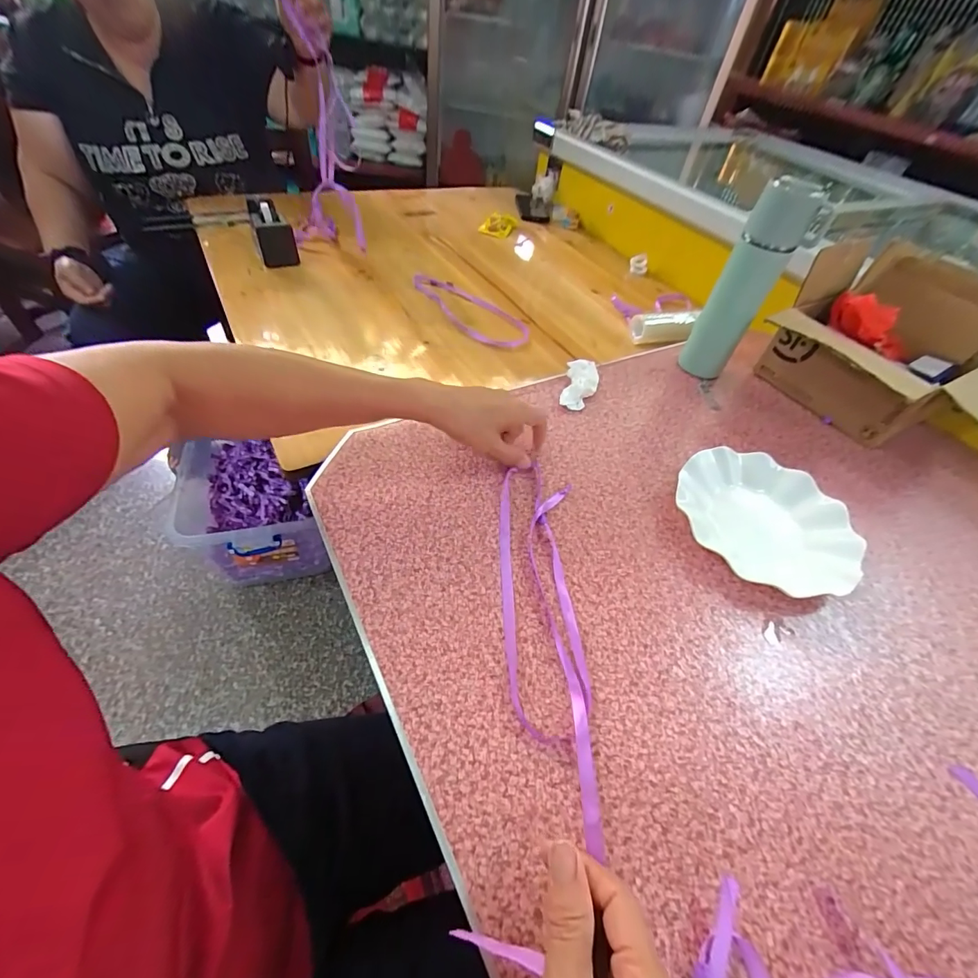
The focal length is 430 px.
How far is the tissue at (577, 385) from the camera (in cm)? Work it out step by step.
Opposite edges: (586, 359), (573, 411)
True size: about 7.3 cm
Size in pixels = sqrt((586 - 573)^2 + (411 - 359)^2) = 54 px
Depth = focal length * true size / size in pixels = 430 * 7.3 / 54 = 58.1 cm
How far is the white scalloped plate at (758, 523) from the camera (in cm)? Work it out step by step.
Opposite edges: (677, 477), (863, 564)
True size: about 22.6 cm
Size in pixels = sqrt((863 - 677)^2 + (564 - 477)^2) = 205 px
Depth = focal length * true size / size in pixels = 430 * 22.6 / 205 = 47.4 cm
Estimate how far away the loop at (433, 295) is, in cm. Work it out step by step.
Opposite edges: (413, 278), (525, 344)
True size: about 23.6 cm
Size in pixels = sqrt((525 - 413)^2 + (344 - 278)^2) = 130 px
Depth = focal length * true size / size in pixels = 430 * 23.6 / 130 = 78.1 cm
